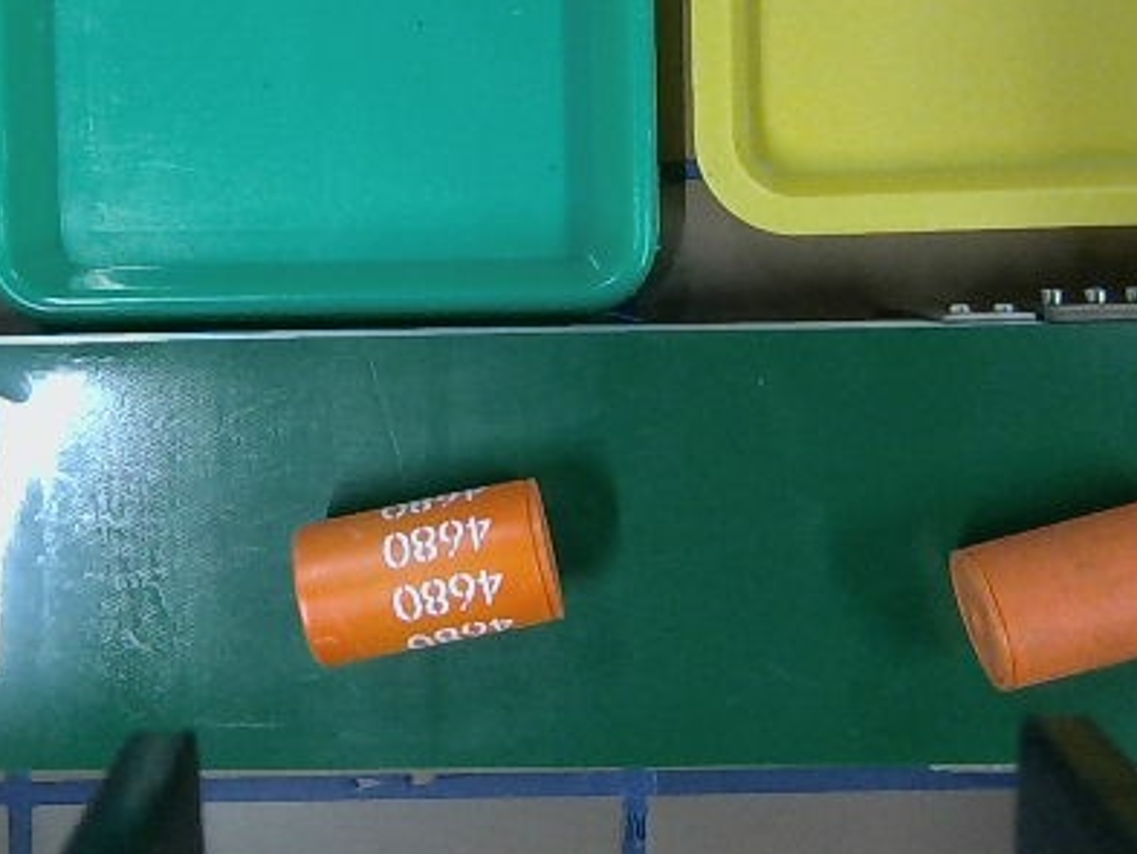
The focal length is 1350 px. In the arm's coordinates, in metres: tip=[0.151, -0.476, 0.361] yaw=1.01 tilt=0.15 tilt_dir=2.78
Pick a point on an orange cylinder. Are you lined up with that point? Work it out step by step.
Orange cylinder: pixel (1083, 594)
Where the gripper would land: (567, 468)
Error right in the image: about 0.164 m
Error up in the image: about -0.042 m
Image right, in the arm's axes = (cos(yaw), sin(yaw)) = (cos(1.01), sin(1.01)) = (0.532, 0.847)
Image up, in the arm's axes = (-sin(yaw), cos(yaw)) = (-0.847, 0.532)
Move = error right * image right + error up * image up = 0.164 * (0.532, 0.847) + (-0.042) * (-0.847, 0.532) = (0.123, 0.117) m
Target = tip + move = (0.151, -0.476) + (0.123, 0.117) = (0.274, -0.359) m
Distance to move = sqrt(0.123^2 + 0.117^2) = 0.170 m
Lined up (within 0.02 m)? 0.170 >= 0.02, so no
